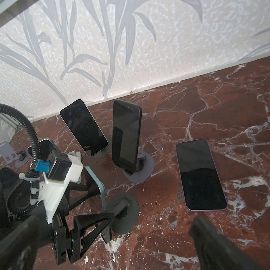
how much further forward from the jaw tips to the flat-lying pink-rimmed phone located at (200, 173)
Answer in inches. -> 7.6 in from the fingertips.
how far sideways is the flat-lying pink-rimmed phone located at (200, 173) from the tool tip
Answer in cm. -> 18.0 cm to the right, more or less.
